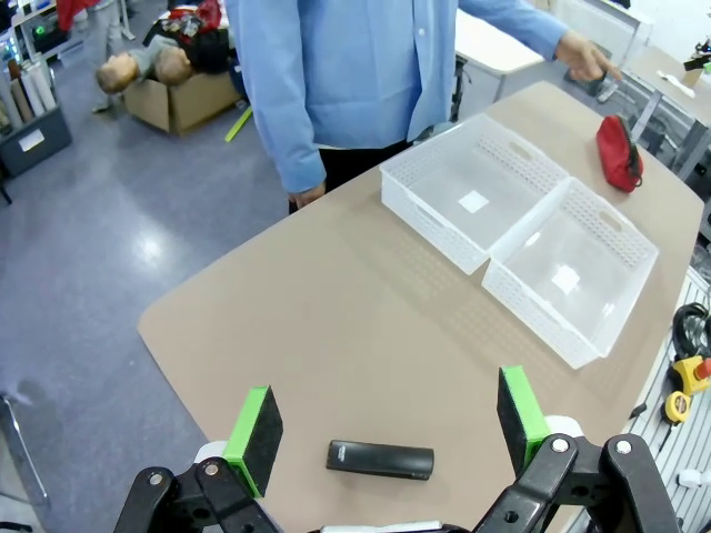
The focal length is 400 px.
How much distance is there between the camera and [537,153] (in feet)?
2.211

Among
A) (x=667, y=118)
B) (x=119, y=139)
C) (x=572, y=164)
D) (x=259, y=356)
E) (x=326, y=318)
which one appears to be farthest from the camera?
(x=667, y=118)

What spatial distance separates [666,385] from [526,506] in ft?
2.853

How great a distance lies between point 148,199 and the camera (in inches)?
71.92

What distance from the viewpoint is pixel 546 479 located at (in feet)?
0.280

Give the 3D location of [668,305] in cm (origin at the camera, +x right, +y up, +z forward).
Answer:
(58.8, -6.1, 60.0)

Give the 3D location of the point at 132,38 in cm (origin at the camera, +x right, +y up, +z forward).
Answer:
(-204.4, 215.1, 283.7)

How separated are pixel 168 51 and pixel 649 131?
2950 mm

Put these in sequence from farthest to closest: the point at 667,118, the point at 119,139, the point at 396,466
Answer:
the point at 667,118, the point at 119,139, the point at 396,466

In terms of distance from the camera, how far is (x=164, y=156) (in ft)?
6.575

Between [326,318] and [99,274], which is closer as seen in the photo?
[326,318]

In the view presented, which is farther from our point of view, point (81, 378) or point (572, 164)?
point (81, 378)

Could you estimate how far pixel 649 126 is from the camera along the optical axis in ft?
6.659

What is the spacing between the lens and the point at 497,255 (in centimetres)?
56.2

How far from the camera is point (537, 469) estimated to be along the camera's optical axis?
0.293ft

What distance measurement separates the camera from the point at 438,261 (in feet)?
1.988

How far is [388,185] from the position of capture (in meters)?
0.611

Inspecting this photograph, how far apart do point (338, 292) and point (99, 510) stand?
127.5 cm

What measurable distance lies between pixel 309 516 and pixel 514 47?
1413 millimetres

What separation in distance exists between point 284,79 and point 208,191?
57.38 inches

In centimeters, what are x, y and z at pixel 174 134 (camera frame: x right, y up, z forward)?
(-106.4, 81.4, 210.6)

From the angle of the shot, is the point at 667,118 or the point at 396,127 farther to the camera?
the point at 667,118

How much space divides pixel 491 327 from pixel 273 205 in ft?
4.825
